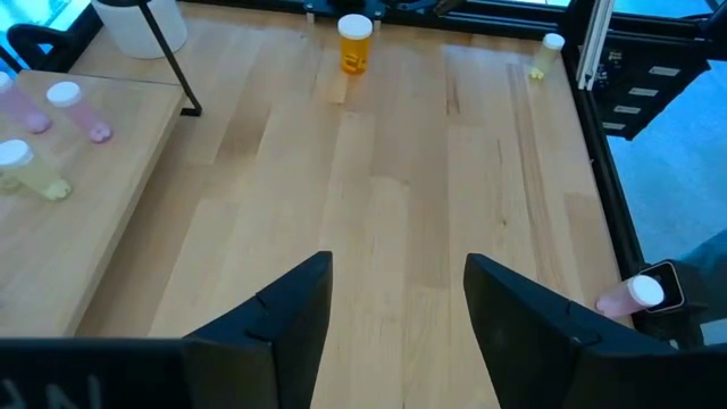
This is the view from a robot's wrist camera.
[request] Gripper yanks the yellowish bottle @ (x=24, y=165) sideways, camera view: which way does it go, left or right?
[reply] right
[request] Measuring in pixels up from the bottom edge of the photo, is the yellowish bottle @ (x=24, y=165) at a greater height than the pink bottle @ (x=64, y=96)?
[reply] no
